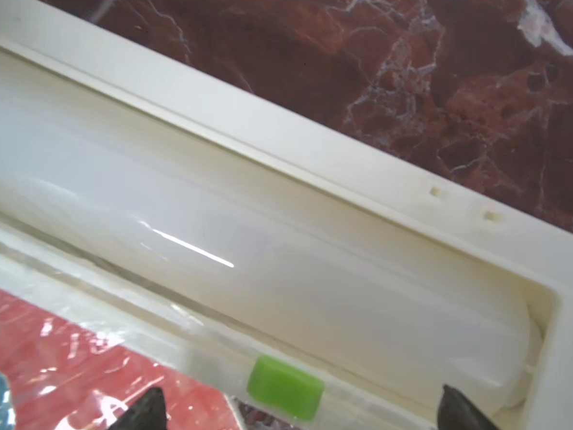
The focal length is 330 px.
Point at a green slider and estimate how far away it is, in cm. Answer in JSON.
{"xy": [286, 393], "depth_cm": 10.1}
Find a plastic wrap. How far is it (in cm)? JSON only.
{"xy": [88, 356], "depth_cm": 16.4}
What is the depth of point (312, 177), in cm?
11.4
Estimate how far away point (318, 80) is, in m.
0.196
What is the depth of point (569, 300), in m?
0.111
